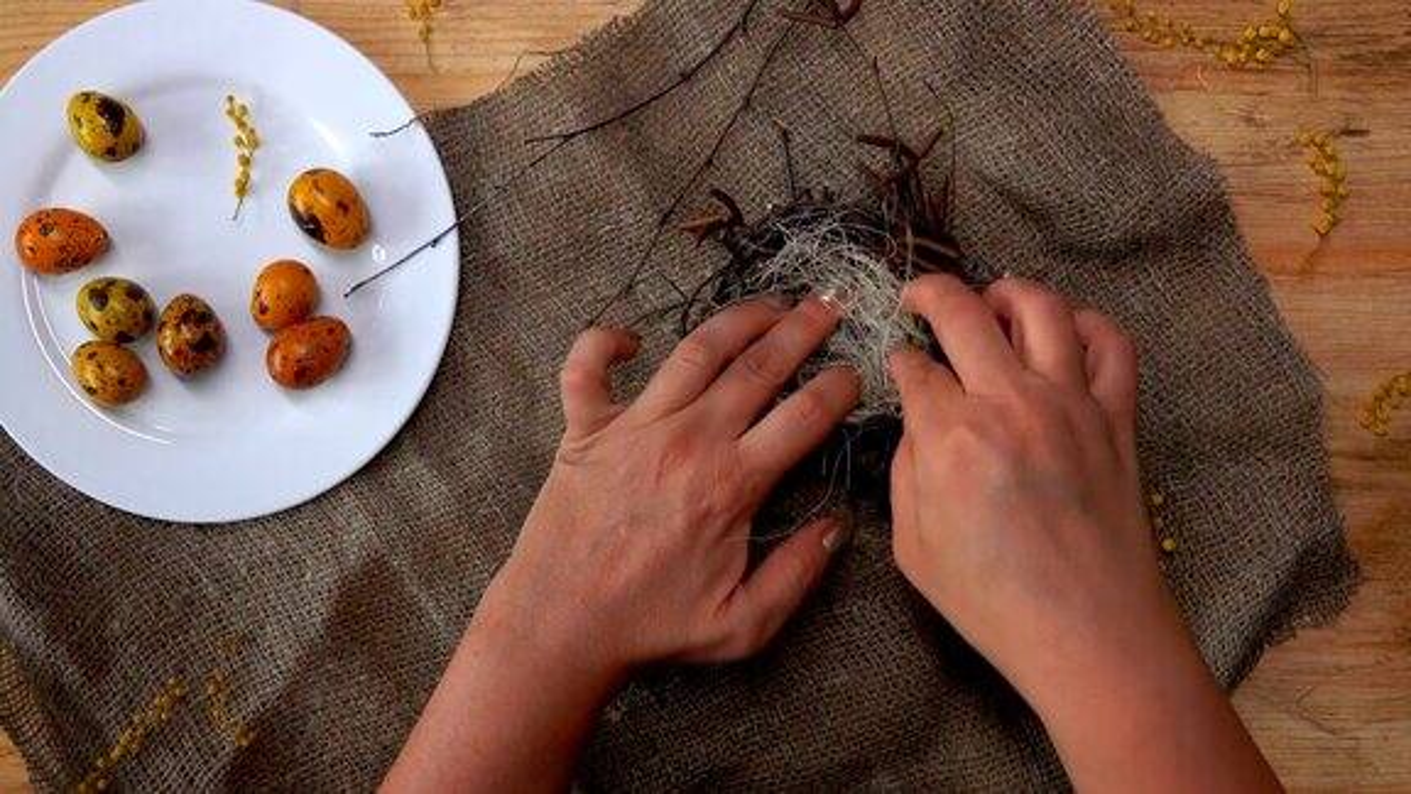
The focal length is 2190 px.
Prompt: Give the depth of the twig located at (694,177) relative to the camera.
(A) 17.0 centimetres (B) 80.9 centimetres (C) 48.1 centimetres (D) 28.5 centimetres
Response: B

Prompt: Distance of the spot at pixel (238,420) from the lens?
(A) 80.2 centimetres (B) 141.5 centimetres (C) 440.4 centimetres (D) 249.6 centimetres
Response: A

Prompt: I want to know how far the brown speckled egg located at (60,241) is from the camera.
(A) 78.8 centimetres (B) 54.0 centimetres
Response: A

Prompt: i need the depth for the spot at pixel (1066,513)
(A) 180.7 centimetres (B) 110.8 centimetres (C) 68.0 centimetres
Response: C

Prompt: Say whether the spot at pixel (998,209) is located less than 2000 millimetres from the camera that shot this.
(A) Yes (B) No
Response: A

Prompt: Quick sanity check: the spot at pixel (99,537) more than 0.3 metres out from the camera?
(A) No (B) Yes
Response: B

